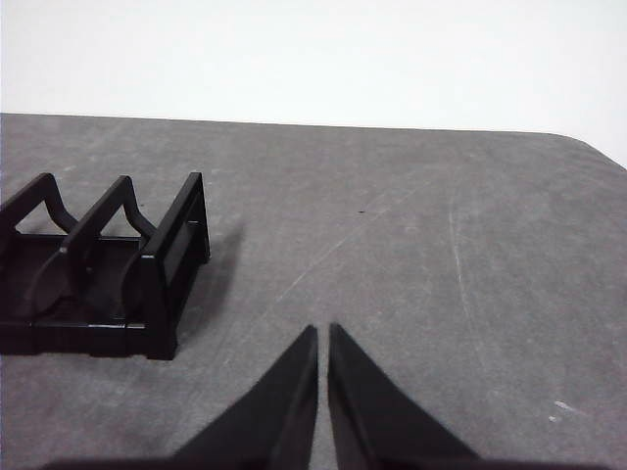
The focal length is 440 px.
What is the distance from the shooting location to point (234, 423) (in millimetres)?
75

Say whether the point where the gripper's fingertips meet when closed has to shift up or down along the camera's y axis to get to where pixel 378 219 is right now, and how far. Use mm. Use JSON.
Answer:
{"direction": "up", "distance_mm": 44}

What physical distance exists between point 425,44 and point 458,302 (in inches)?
17.77

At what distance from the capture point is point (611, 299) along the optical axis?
0.352 metres

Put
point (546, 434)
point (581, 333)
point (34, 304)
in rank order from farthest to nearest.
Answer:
1. point (581, 333)
2. point (34, 304)
3. point (546, 434)

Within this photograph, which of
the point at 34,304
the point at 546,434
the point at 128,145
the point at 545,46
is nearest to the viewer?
the point at 546,434

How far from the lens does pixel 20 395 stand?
252 mm

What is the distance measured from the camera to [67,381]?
263 millimetres

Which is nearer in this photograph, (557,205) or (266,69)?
(557,205)

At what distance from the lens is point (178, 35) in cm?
64.8

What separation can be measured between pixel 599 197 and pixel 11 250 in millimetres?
597

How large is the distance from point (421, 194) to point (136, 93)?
1.554 feet

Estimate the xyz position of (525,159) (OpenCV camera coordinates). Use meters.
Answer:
(0.287, -0.105, 0.624)

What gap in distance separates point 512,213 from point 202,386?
36.4 cm

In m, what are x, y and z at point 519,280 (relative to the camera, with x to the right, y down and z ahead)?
(0.165, 0.039, 0.370)

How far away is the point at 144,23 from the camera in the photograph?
2.099 feet

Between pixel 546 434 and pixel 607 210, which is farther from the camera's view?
pixel 607 210

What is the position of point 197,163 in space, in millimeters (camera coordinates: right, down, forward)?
(-156, -89, 555)

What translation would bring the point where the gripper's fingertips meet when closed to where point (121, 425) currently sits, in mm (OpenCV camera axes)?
(-108, 74, 116)

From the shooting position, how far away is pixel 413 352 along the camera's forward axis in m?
0.293

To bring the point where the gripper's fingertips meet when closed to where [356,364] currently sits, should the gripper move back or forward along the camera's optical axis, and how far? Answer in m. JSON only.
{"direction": "back", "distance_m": 0.028}

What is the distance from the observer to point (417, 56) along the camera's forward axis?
0.655 meters

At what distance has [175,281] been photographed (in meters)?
0.284

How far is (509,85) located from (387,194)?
1.061ft

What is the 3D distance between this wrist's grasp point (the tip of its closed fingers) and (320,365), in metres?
0.165

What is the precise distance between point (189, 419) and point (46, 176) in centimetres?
21.3

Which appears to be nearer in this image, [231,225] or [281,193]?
[231,225]
